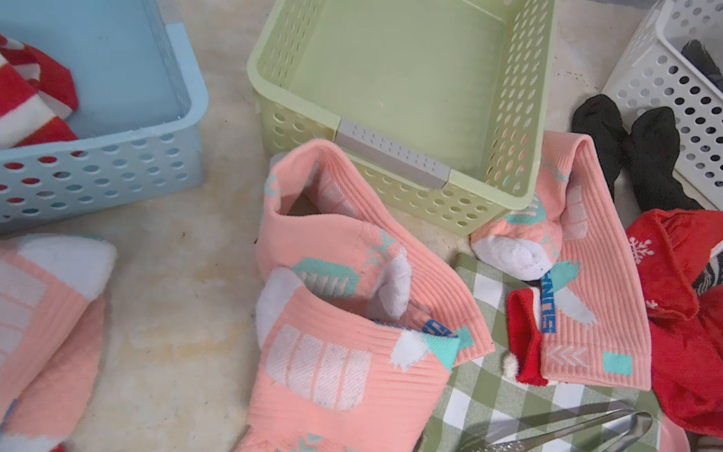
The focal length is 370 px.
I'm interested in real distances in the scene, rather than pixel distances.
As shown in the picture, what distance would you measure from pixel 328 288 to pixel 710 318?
341 mm

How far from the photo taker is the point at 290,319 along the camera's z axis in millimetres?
212

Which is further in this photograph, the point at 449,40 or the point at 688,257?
the point at 449,40

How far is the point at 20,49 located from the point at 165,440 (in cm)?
26.1

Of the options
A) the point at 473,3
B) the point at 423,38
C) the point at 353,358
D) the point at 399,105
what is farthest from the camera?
the point at 473,3

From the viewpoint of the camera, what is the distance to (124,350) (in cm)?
23.9

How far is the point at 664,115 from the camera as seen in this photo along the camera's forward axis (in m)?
0.393

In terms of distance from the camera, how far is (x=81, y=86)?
0.298 m

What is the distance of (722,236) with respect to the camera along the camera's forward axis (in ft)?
1.021

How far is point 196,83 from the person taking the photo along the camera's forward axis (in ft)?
0.756

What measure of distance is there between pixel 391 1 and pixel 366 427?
0.383m

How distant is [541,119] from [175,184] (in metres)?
0.279

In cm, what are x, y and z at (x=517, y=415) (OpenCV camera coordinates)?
(12.7, 14.3, 28.3)

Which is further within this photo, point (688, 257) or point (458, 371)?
point (688, 257)

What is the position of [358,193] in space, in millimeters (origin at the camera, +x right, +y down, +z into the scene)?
(-1, -18, 245)

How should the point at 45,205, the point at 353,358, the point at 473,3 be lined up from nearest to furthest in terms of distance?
the point at 353,358
the point at 45,205
the point at 473,3

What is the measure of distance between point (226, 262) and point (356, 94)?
0.185 m

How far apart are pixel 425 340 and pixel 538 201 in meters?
0.164

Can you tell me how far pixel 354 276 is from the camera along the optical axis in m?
0.247

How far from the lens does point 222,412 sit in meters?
0.240

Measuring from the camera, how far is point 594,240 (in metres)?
0.307

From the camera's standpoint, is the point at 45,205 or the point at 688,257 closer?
the point at 45,205

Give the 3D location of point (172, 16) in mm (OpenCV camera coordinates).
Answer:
(-113, -116, 244)
